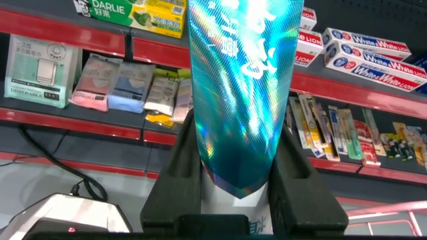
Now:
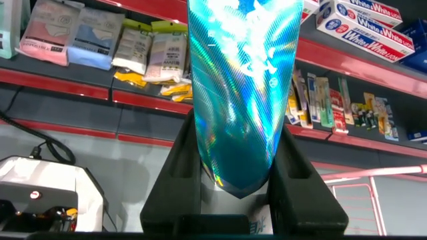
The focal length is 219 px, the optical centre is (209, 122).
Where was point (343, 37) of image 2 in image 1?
[353, 72]
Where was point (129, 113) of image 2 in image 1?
[157, 151]
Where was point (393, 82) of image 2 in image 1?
[414, 110]
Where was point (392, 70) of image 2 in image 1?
[409, 98]
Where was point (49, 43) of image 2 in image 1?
[94, 93]
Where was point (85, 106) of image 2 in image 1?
[118, 146]
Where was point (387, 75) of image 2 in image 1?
[405, 104]
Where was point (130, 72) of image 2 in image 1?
[159, 114]
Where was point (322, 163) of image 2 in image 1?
[356, 199]
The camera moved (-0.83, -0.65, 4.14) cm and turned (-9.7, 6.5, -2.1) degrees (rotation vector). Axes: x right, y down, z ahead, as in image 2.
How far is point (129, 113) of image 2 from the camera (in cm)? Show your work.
Match in image 1: (157, 151)
Lens distortion: small
Without the rotation = (157, 151) rotated by (9.7, -6.5, 2.1) degrees = (130, 112)
Disparity in x = 130 - 129 = 1 px, too small to triangulate
Depth: about 108.8 cm
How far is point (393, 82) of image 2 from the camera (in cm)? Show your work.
Match in image 1: (414, 110)
Lens distortion: small
Without the rotation = (414, 110) rotated by (9.7, -6.5, 2.1) degrees = (376, 82)
Disparity in x = 376 - 393 = -17 px
Pixels from centre = 376 - 209 = 167 px
Depth = (focal length * move right - pixels from centre * move ahead) / disparity = (219 * (-0.83) - 167 * 4.14) / (-17) = (-181.77 - 691.38) / (-17) = -873.15 / (-17) = 51.4 cm
